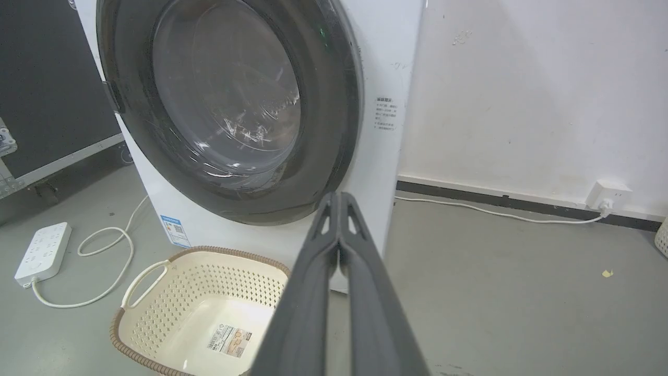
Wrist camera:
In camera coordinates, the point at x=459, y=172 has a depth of 924 mm.
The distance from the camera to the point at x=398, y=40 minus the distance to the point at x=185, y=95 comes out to -187 mm.
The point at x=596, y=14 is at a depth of 609 mm.
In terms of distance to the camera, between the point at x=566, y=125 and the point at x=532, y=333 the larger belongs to the point at x=566, y=125.
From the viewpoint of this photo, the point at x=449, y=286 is 672 mm away.
